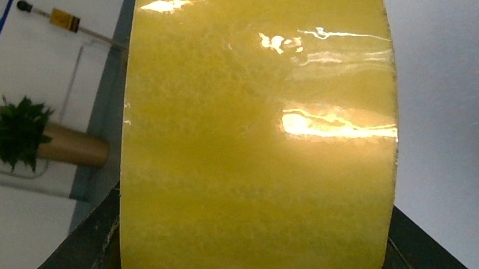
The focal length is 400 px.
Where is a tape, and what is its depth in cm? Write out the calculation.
Pixel: (257, 115)
Edge pixels: (123, 125), (396, 139)
Size in pixels = sqrt((396 - 123)**2 + (139 - 125)**2) = 273 px
Actual size ~ 4.7 cm
Distance from the camera = focal length * actual size / size in pixels = 400 * 4.7 / 273 = 6.9 cm
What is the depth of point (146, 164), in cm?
6.8
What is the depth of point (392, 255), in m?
0.070
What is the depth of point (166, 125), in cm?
6.8
